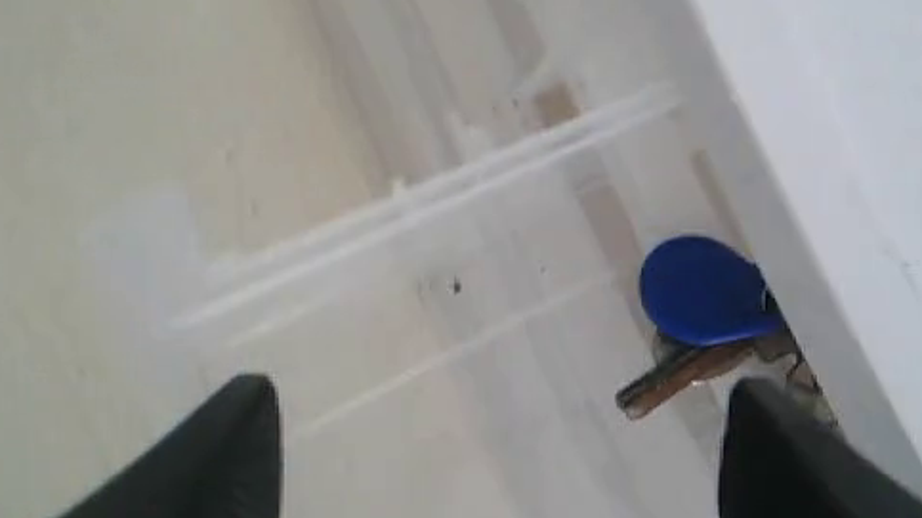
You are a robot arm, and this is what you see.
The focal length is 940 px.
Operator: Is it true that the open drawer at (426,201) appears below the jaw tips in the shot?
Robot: no
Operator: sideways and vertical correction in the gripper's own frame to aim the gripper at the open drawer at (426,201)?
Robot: left: 4 cm and down: 8 cm
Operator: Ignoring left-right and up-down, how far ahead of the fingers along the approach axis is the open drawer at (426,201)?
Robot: approx. 28 cm
